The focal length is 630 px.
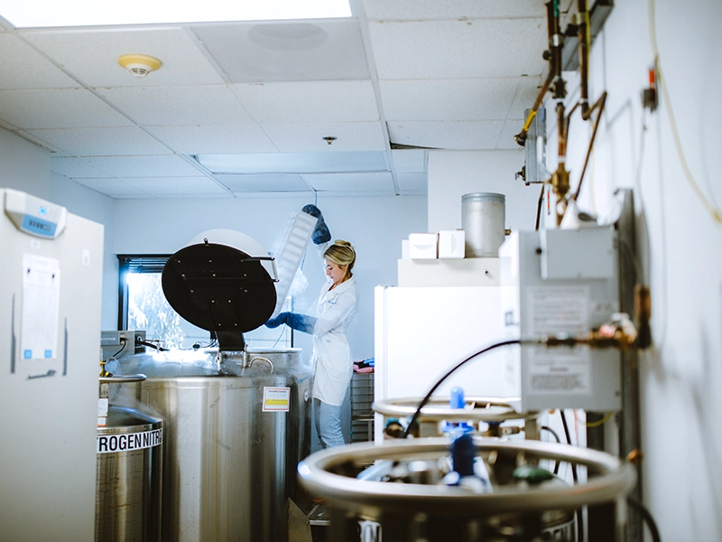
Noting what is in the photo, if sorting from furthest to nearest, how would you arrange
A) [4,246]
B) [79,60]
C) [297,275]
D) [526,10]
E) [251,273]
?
[297,275], [251,273], [79,60], [526,10], [4,246]

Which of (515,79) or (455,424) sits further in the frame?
(515,79)

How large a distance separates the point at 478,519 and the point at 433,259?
76.3 inches

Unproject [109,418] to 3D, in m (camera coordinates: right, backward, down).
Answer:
(-1.03, -2.59, 0.60)

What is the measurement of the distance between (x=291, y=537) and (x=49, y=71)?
2419mm

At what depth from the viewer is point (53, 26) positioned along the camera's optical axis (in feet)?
7.08

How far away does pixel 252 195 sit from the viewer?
16.1 ft

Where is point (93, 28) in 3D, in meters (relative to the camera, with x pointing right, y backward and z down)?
(-0.91, -2.16, -0.83)

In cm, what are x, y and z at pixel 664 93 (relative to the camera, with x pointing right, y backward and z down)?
(64, -132, -38)

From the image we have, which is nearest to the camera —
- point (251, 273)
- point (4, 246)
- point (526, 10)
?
point (4, 246)

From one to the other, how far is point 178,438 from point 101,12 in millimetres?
1768

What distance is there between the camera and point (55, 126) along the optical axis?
325 cm

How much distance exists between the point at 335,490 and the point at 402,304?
1758 mm

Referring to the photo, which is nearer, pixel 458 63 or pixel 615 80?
pixel 615 80

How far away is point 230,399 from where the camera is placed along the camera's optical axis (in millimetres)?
2887

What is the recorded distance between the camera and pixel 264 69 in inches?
98.5

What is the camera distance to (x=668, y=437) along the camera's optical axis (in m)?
1.31

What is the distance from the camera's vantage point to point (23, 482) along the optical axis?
5.51 feet

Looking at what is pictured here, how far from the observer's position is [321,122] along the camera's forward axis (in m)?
3.19

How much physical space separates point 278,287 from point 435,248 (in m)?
1.47

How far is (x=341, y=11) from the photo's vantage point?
2052mm

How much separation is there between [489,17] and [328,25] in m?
0.54

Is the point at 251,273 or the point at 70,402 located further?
the point at 251,273
